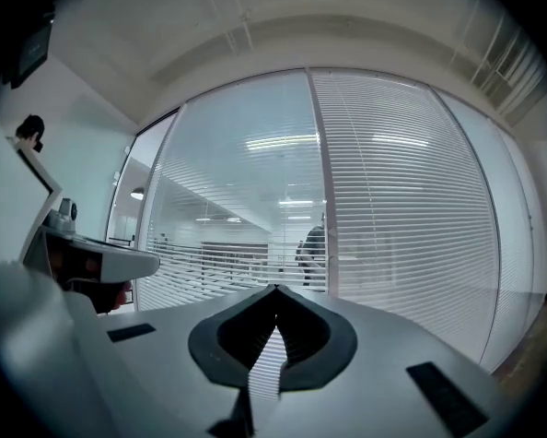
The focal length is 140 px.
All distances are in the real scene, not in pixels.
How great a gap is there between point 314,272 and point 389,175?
45.0 cm

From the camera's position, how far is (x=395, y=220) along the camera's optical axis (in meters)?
0.389

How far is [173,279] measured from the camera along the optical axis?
0.530 m

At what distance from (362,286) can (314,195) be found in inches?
13.60

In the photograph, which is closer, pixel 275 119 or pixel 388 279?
pixel 388 279

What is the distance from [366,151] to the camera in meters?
0.455

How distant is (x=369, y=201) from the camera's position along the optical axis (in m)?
0.424

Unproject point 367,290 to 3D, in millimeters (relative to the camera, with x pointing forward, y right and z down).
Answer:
(373, 306, 236)

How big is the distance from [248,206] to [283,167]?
0.204 metres

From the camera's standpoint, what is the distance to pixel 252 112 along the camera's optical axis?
2.049 ft

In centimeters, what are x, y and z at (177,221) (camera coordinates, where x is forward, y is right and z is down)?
(58.6, -45.8, 1.5)

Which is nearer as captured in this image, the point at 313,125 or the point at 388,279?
the point at 388,279

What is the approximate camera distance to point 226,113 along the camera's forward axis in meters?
0.667

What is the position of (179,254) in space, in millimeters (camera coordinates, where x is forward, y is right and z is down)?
(550, -426, 165)

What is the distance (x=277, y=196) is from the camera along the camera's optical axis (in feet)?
1.658

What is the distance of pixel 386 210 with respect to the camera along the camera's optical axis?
40.3cm

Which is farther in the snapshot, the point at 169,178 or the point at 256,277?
the point at 169,178

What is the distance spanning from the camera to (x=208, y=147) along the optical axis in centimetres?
63.4

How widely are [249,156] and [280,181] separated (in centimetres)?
19.3

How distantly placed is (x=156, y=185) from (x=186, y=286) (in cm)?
61.2

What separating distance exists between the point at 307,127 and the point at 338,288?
641 mm
